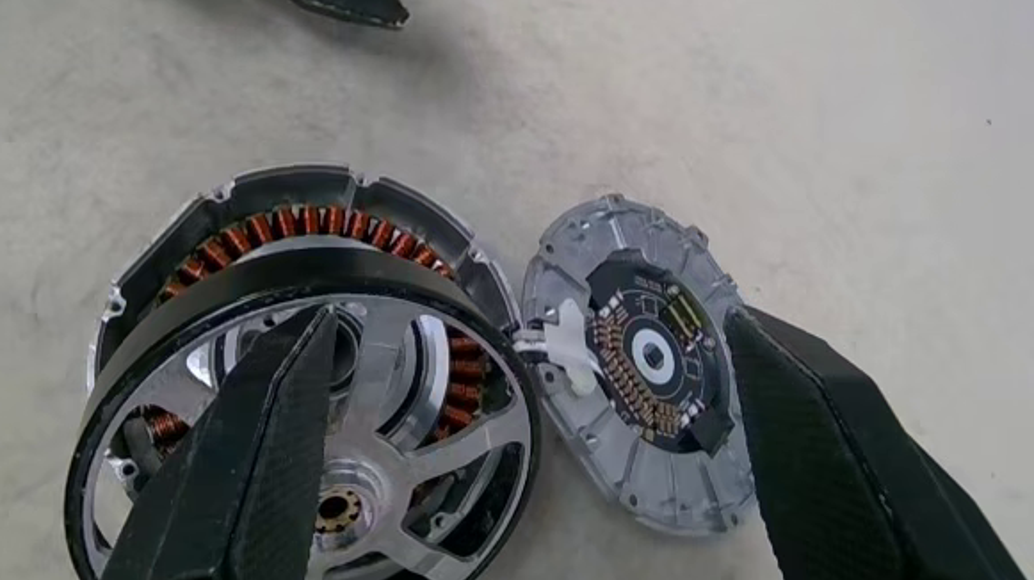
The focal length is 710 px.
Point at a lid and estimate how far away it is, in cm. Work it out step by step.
Pixel: (629, 299)
Edges: (618, 195), (643, 522)
Size in the image = √((643 - 618)² + (522 - 195)²) = 328 px
Actual size ≈ 8.6 cm
Distance from the camera = focal length · actual size / size in the image = 710 · 8.6 / 328 = 18.6 cm
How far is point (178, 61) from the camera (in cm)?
19.8
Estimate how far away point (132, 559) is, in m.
0.062
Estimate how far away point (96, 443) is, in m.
0.099
